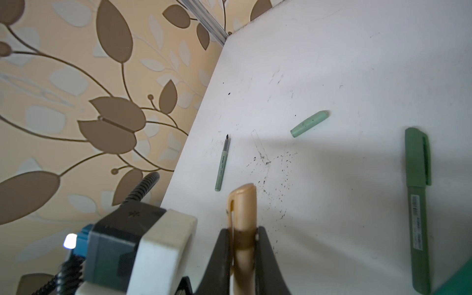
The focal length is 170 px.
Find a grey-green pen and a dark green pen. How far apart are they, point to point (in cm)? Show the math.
Grey-green pen: at (227, 140), depth ≈ 38.1 cm
Dark green pen: at (417, 142), depth ≈ 16.6 cm
Offset in the image plane ≈ 20.8 cm
Depth offset = 38.1 - 16.6 = 21.5 cm
Straight-line distance = sqrt(offset in the image plane^2 + depth offset^2) = sqrt(20.8^2 + 21.5^2) = 29.9 cm
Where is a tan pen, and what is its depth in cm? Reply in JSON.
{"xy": [243, 197], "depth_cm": 8.4}
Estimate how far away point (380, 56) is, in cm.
23.1
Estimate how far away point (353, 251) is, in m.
0.17
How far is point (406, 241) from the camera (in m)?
0.15
